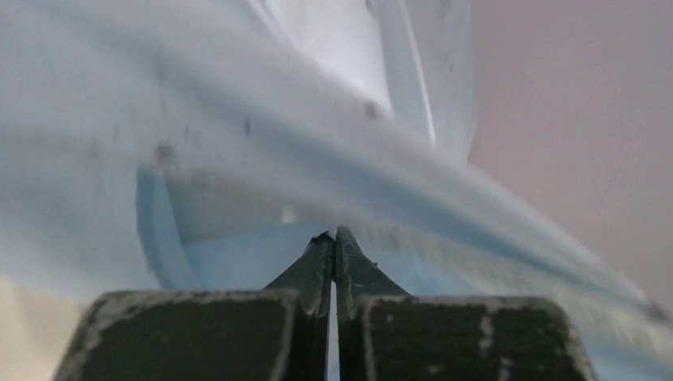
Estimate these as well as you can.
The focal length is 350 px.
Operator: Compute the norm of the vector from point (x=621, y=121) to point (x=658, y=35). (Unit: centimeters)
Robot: 14.6
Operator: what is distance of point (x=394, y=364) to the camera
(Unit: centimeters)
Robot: 3.0
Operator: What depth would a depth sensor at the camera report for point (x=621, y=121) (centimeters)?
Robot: 62.4
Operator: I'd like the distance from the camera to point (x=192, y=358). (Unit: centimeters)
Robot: 3.1
